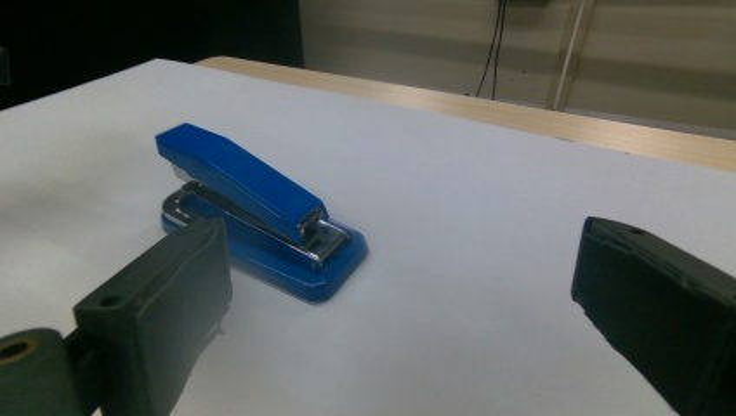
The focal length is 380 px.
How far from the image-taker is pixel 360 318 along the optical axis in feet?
0.596

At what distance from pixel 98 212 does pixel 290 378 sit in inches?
7.76

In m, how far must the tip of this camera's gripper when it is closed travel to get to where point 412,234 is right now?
0.115

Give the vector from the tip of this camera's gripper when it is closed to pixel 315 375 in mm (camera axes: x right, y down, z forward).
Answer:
(-31, 65, 48)

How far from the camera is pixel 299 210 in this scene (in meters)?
0.190

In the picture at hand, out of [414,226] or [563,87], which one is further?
[563,87]

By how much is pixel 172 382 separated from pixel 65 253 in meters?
0.220

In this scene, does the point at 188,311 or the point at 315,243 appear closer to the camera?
the point at 188,311

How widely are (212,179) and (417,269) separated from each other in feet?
0.399

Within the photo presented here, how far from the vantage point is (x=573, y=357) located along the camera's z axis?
0.159 m

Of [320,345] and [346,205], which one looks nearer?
[320,345]

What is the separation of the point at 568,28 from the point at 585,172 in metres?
1.169

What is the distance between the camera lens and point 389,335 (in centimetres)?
17.3

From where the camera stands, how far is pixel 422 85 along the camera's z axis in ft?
4.848

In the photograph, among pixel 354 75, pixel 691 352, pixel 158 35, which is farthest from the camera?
pixel 354 75

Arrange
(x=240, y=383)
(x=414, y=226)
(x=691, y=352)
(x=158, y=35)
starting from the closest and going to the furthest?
(x=691, y=352), (x=240, y=383), (x=414, y=226), (x=158, y=35)

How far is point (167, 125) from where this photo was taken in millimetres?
364

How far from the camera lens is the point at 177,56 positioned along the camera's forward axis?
918mm

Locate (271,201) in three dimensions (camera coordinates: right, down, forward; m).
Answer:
(-0.049, -0.003, 0.192)

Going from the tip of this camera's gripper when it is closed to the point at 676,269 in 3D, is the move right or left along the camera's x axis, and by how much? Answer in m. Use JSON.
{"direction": "right", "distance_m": 0.047}

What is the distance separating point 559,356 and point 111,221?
10.82 inches

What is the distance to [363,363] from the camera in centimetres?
16.3

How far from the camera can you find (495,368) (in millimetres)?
158

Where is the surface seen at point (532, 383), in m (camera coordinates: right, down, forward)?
(0.067, 0.072, 0.152)

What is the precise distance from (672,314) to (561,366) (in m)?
0.104

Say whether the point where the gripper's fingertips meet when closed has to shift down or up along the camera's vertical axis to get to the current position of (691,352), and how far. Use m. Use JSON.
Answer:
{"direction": "down", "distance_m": 0.019}

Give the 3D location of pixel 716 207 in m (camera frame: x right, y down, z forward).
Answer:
(0.212, 0.000, 0.228)
